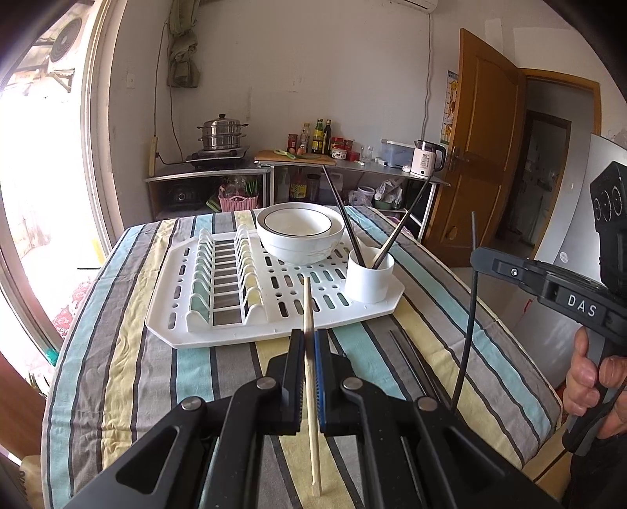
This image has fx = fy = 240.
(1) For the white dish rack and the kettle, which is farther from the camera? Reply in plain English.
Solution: It would be the kettle.
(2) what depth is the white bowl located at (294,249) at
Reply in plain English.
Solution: About 0.370 m from the camera.
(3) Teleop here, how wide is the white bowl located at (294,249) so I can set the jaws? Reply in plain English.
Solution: Maybe 0.137 m.
